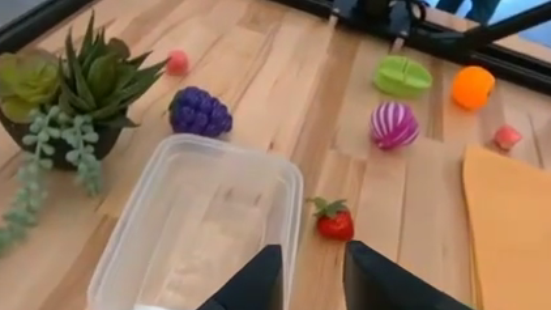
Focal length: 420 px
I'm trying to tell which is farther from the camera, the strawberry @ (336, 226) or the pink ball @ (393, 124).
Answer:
The pink ball
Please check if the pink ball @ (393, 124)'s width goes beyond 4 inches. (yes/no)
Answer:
No
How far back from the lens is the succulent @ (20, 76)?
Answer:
Approximately 12.6 inches
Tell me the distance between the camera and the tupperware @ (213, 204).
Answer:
Approximately 14.9 inches
